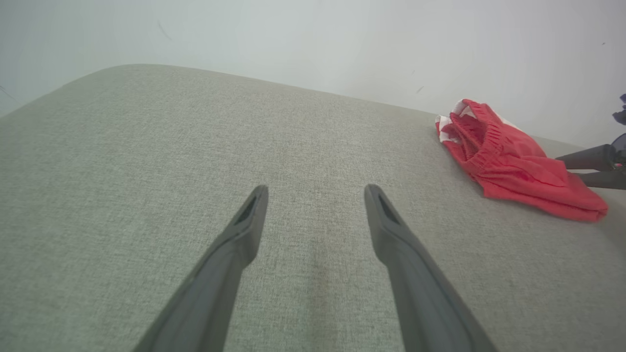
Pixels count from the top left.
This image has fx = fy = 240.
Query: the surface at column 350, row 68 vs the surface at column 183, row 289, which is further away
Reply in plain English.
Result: Given the surface at column 350, row 68 and the surface at column 183, row 289, the farther one from the lens is the surface at column 350, row 68.
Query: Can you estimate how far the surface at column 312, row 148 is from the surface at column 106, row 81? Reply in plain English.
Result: Between the surface at column 106, row 81 and the surface at column 312, row 148, the distance is 30.6cm.
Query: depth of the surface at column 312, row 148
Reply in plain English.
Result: The range from the camera to the surface at column 312, row 148 is 24.4cm.
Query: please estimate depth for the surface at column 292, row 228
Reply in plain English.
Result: The surface at column 292, row 228 sits 17.3cm from the camera.
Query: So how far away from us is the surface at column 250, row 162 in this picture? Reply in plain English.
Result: The surface at column 250, row 162 lies at roughly 21.4cm from the camera.
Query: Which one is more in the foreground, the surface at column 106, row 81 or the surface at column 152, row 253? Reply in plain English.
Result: Between the surface at column 106, row 81 and the surface at column 152, row 253, the one more in the foreground is the surface at column 152, row 253.
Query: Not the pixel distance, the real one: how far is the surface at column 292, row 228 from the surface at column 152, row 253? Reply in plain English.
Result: The Euclidean distance from the surface at column 292, row 228 to the surface at column 152, row 253 measures 9.0cm.
